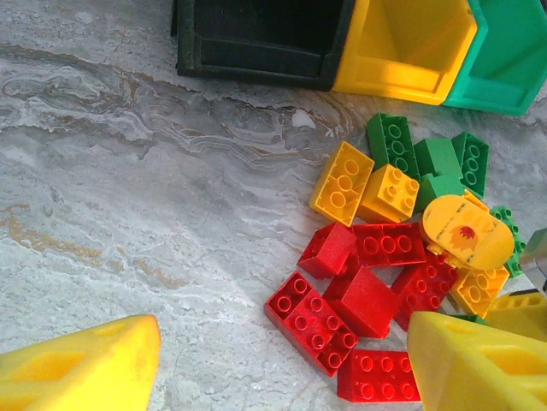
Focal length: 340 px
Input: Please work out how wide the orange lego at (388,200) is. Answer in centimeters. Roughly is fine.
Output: Around 4 centimeters
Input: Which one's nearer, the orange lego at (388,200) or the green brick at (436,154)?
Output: The orange lego
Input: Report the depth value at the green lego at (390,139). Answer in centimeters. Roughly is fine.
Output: Around 29 centimeters
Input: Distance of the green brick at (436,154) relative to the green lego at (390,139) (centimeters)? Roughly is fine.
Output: Around 4 centimeters
